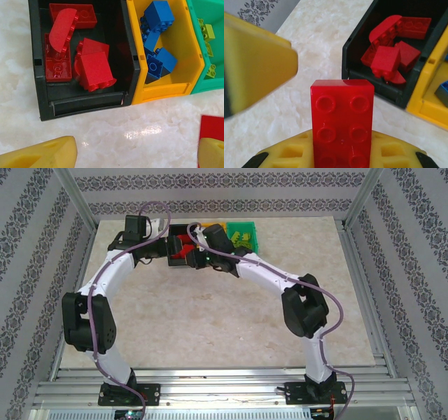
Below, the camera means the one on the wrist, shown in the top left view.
(1) If the gripper moves 10 in in the direction it points, is it still short of the black rectangular plastic bin at (85, 106), or not? Reply YES or NO.
Solution: NO
(2) Operator check: the black rectangular plastic bin at (85, 106) left or right of TCP?
Solution: Left
